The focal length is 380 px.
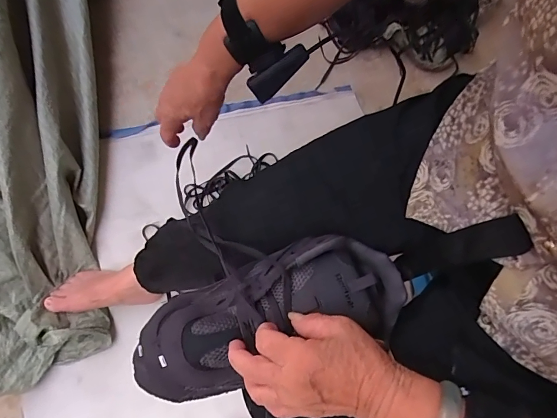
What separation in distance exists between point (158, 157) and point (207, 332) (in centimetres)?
55.8

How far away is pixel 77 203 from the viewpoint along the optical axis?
29.60 inches

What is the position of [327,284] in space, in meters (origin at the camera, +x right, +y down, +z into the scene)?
(0.047, 0.072, 0.369)

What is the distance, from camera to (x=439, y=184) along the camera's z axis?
0.368 m

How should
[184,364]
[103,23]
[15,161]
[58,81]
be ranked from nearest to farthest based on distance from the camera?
[184,364] < [15,161] < [58,81] < [103,23]

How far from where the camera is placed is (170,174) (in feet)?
2.675

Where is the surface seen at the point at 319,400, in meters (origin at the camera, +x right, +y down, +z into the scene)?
(0.031, 0.146, 0.291)

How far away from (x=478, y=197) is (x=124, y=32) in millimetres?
882

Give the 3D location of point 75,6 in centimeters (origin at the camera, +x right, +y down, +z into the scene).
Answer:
(-42.3, -42.1, 79.8)

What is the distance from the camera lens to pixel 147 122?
0.836m

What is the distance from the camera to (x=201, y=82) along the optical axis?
1.302ft

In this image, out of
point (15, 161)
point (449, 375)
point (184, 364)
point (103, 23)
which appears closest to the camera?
point (449, 375)

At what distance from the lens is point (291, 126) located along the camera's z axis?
0.848 metres

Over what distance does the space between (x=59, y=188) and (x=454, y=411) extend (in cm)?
72.0

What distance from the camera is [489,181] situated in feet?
1.048

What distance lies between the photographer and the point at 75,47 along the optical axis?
30.84 inches

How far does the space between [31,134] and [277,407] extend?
2.139 feet

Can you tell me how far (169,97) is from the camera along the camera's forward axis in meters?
0.416

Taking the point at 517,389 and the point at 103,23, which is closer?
the point at 517,389

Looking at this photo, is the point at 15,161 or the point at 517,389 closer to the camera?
the point at 517,389

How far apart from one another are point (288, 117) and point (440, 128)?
0.501 m

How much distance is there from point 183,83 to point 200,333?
9.98 inches

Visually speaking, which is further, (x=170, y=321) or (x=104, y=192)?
(x=104, y=192)
